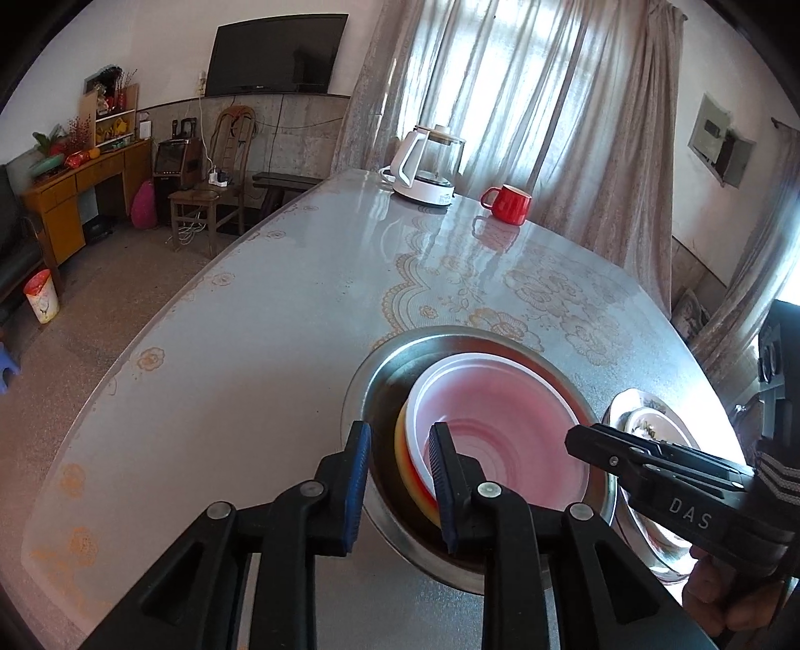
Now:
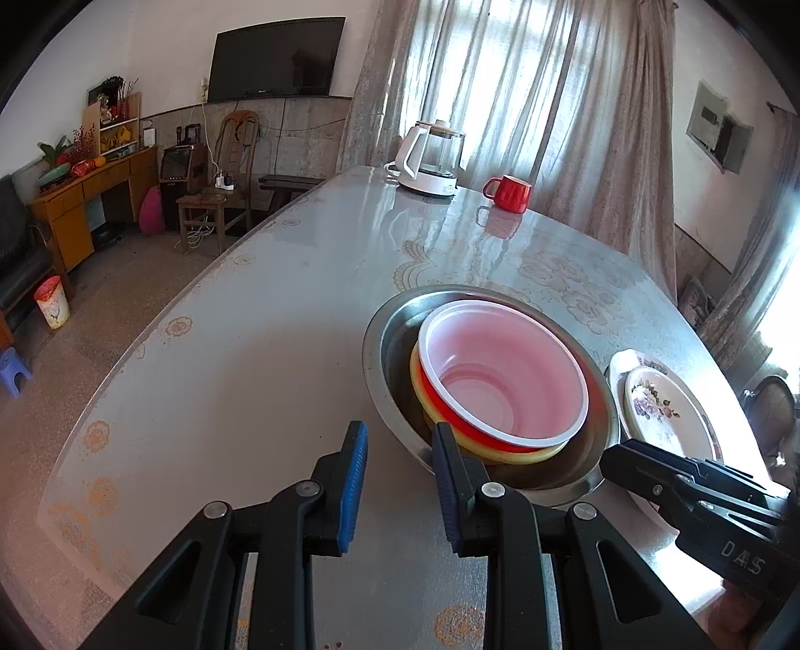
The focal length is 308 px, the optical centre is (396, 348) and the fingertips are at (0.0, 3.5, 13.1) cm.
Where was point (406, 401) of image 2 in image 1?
[387, 475]
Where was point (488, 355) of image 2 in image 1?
[482, 409]
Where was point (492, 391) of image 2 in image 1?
[485, 448]
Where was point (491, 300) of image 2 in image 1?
[489, 343]
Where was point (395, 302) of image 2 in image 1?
[387, 348]
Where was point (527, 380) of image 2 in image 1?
[523, 435]
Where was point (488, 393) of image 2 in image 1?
[481, 450]
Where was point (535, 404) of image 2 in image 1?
[530, 461]
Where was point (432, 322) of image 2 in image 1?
[423, 381]
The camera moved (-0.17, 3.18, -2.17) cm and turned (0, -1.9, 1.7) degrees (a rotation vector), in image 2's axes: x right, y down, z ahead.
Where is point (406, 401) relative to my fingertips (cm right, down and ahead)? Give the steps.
Match in image 1: (387, 475)
Lens distortion: too large to triangulate
Estimated depth ~ 16.4 cm
Right of the camera = (x - centre x) * depth / focal length = (406 - 396) * 16.4 / 308 = 0.5 cm
Down from the camera = (y - centre y) * depth / focal length = (401 - 348) * 16.4 / 308 = 2.8 cm
From the fingertips = (right, down, depth) - fingertips = (0.5, 2.8, 16.4) - (0.0, 3.5, 13.1) = (0.5, -0.7, 3.3) cm
Between the fingers? no
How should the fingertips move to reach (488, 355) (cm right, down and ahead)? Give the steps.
Match in image 1: (482, 409)
Lens distortion: small
Corrected for the turn = (482, 409) rotated by (0, 1.9, -1.7) degrees = (495, 407)
Disparity in y = 407 - 355 = 52 px
Pixels from centre = 407 - 348 = 59 px
Depth = (focal length * move down - pixels from centre * move ahead) / disparity = (308 * 3.18 - 59 * (-2.17)) / 52 = (979.44 - (-128.03)) / 52 = 1107.47 / 52 = 21.3 cm
Right of the camera = (x - centre x) * depth / focal length = (488 - 396) * 21.3 / 308 = 6.4 cm
Down from the camera = (y - centre y) * depth / focal length = (355 - 348) * 21.3 / 308 = 0.5 cm
From the fingertips = (right, down, depth) - fingertips = (6.4, 0.5, 21.3) - (0.0, 3.5, 13.1) = (6.4, -3.0, 8.2) cm
Between the fingers? no
